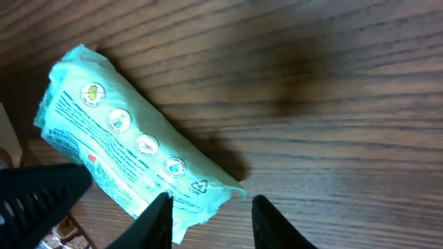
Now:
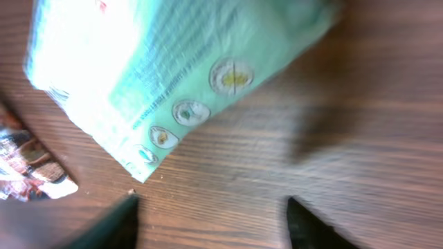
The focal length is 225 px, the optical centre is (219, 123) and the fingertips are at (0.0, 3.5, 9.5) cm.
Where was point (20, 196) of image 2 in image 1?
out of view
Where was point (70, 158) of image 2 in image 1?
[95, 231]
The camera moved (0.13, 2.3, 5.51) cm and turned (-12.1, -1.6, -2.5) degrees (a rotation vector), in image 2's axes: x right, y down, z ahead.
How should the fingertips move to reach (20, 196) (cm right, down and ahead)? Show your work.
In image 1: out of view, so can't triangulate
Estimated depth ≈ 18.9 cm
Right of the camera ≈ -16.9 cm
Down from the camera ≈ 6.3 cm
Offset = (right, down, depth) - fingertips = (-16.9, 6.3, 18.9) - (0.0, 3.5, 9.5) = (-16.9, 2.8, 9.4) cm
If I closed now, would that point be between the fingertips? no
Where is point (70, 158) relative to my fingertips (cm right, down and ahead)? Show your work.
In image 1: (95, 231)
Lens distortion: small
Without the rotation = (95, 231) rotated by (12.1, 1.6, 2.5) degrees = (108, 171)
Parallax in x = 108 - 70 = 38 px
Pixels from centre = 108 - 219 = -111 px
Depth = (focal length * move right - pixels from centre * move ahead) / parallax = (225 * 0.13 - (-111) * 5.51) / 38 = (29.25 - (-611.61)) / 38 = 640.86 / 38 = 16.9 cm
Right of the camera = (x - centre x) * depth / focal length = (70 - 219) * 16.9 / 225 = -11.2 cm
Down from the camera = (y - centre y) * depth / focal length = (158 - 123) * 16.9 / 225 = 2.6 cm
Offset = (right, down, depth) - fingertips = (-11.2, 2.6, 16.9) - (0.0, 3.5, 9.5) = (-11.2, -0.9, 7.4) cm
If I closed now, would that point be between the fingertips? no
